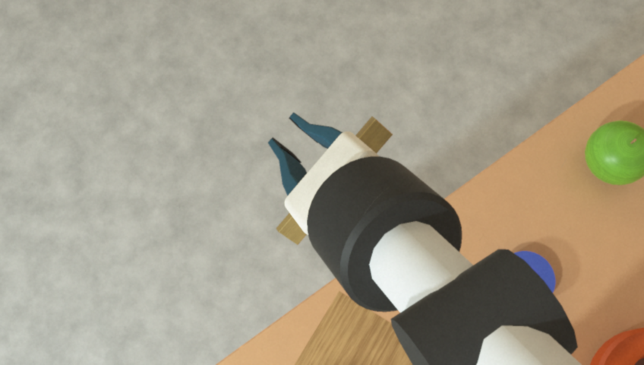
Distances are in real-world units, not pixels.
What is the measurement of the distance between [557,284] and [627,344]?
0.322 ft

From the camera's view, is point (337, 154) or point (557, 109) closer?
point (337, 154)

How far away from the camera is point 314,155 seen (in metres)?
1.745

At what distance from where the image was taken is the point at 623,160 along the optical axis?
0.765m

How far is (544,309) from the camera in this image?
0.907ft

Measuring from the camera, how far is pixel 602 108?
85.2 centimetres

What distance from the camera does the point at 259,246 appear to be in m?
1.681

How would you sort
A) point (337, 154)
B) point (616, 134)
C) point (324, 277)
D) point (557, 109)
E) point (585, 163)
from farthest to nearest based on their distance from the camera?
point (557, 109), point (324, 277), point (585, 163), point (616, 134), point (337, 154)

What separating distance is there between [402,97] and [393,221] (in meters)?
1.470

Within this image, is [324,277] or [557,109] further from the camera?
[557,109]

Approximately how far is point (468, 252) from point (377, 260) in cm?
48.4

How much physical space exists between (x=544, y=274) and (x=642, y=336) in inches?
4.65

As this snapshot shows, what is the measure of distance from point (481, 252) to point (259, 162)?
101.1 centimetres

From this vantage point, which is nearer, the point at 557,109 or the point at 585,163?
the point at 585,163

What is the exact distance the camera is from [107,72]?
182.3cm

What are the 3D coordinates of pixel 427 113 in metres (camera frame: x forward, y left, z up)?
(1.771, -0.273, 0.178)

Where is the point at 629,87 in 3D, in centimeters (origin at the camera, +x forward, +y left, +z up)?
(85.9, -38.8, 11.9)

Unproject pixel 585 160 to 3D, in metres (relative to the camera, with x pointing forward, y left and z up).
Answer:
(0.809, -0.313, 0.027)

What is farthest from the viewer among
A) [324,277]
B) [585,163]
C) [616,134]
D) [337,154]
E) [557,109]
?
[557,109]

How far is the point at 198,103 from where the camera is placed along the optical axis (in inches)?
70.56

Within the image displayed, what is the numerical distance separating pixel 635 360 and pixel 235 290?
3.519 feet

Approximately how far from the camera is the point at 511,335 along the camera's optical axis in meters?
0.270

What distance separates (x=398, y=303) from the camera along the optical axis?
1.073 ft
